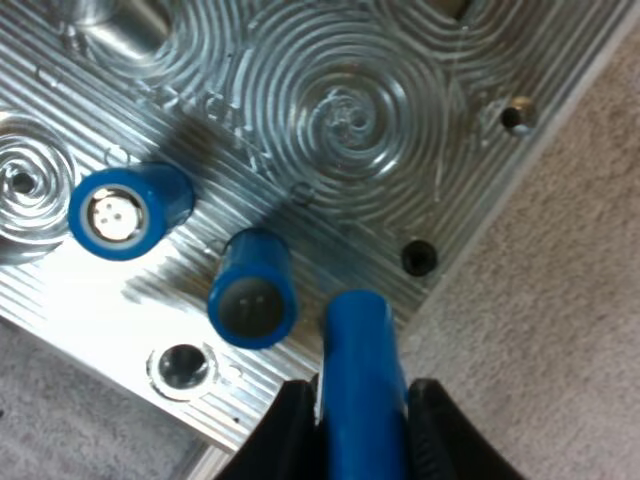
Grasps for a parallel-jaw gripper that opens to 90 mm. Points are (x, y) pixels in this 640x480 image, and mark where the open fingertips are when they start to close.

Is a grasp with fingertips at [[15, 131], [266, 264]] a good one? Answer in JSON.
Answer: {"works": false, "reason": "blocked"}

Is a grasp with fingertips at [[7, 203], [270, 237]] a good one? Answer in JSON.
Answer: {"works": false, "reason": "blocked"}

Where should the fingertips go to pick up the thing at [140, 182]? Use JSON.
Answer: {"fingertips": [[81, 314], [213, 81]]}

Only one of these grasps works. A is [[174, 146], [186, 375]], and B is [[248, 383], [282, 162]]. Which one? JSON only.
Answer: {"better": "B", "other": "slips"}

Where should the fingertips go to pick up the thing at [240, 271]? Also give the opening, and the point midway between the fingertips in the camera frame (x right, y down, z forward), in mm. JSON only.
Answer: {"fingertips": [[216, 337], [297, 217]], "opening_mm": 37, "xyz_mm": [-18, 7, 153]}

